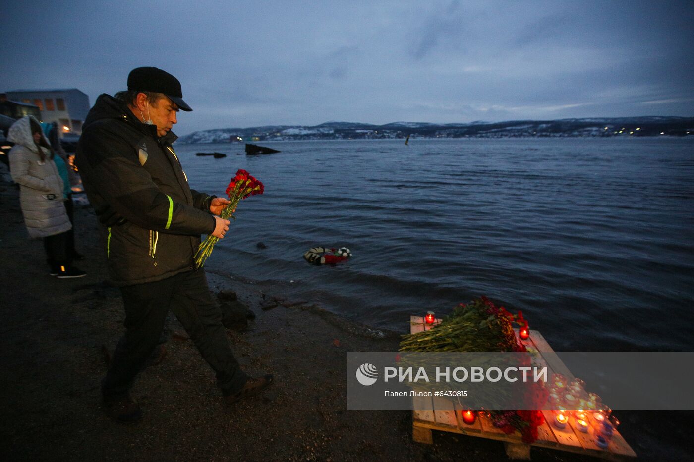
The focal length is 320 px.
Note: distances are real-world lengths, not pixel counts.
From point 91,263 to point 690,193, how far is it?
30660mm

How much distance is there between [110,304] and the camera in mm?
5898

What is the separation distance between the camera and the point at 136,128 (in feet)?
8.80

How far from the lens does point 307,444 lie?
3.31 metres

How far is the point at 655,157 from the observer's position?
50.9 m

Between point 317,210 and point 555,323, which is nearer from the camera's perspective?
point 555,323

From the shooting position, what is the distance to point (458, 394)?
3.42m

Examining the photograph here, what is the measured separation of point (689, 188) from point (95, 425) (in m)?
32.4

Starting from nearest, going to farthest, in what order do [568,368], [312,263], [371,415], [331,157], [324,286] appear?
[371,415], [568,368], [324,286], [312,263], [331,157]

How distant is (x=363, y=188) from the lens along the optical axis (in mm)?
23719

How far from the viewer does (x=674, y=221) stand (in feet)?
45.1

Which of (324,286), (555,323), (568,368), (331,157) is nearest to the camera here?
(568,368)

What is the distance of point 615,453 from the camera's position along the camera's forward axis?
115 inches

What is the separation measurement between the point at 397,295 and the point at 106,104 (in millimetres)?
6249

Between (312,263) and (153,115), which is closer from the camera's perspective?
(153,115)

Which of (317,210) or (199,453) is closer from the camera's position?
(199,453)

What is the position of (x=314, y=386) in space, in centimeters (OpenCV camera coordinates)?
(-43, 204, 420)

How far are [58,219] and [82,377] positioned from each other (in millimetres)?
3767

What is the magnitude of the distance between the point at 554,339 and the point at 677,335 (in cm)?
245

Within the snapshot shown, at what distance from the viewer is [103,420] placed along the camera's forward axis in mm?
3373

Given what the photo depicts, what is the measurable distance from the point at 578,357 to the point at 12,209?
19.0m

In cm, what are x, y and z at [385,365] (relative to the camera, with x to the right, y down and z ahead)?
(58, 202, 481)

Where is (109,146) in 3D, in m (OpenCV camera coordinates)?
(-1.79, -0.63, 2.41)
